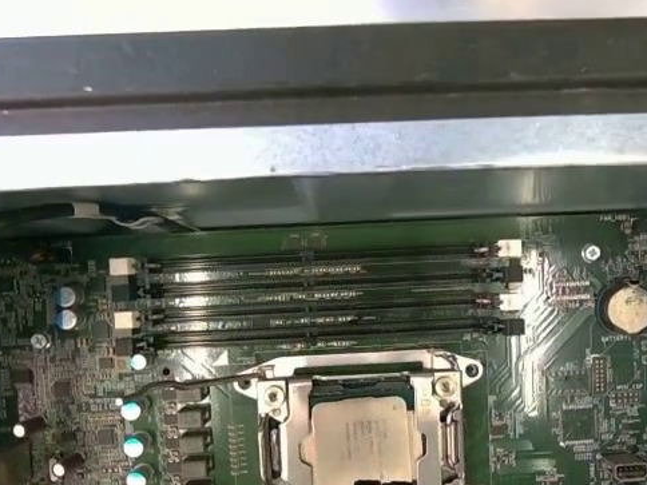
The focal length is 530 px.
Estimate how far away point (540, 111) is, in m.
0.069
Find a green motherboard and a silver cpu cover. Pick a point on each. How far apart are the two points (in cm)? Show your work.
Green motherboard: pixel (571, 314), depth ≈ 22.2 cm
Silver cpu cover: pixel (318, 448), depth ≈ 21.3 cm
Offset in the image plane ≈ 11.8 cm
Depth offset = 22.2 − 21.3 = 0.9 cm
Total distance = √(offset in the image plane² + depth offset²) = √(11.8² + 0.9²) = 11.8 cm
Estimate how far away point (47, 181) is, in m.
0.067
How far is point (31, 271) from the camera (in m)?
0.214
